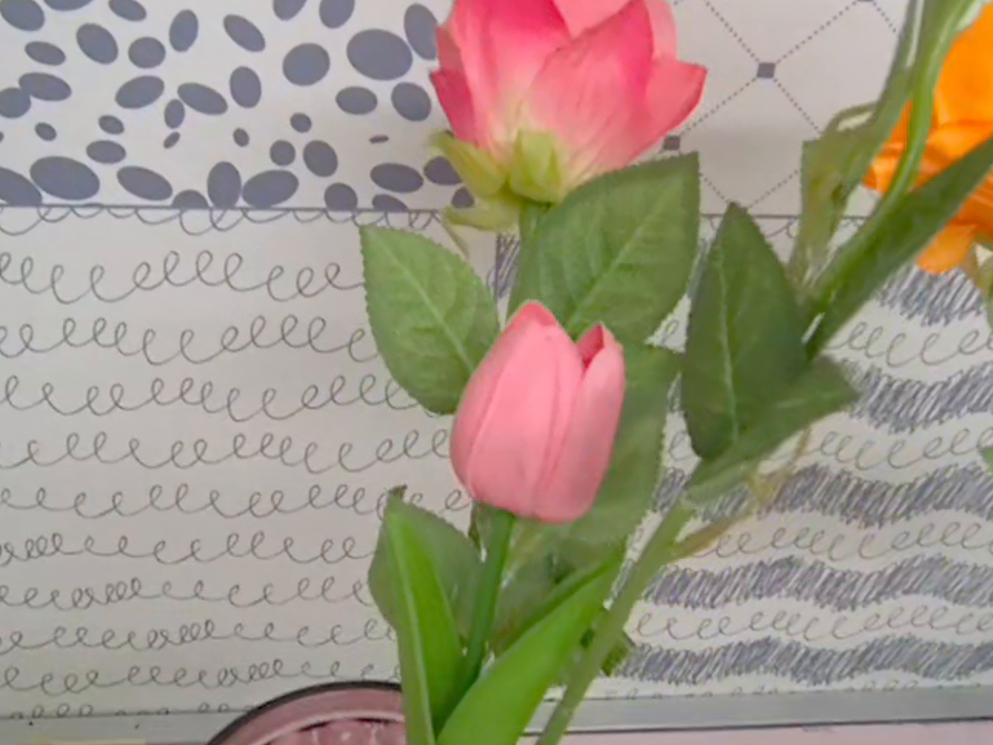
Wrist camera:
the pink tulip seen at [550, 390] width, estimated: 3.4 centimetres.
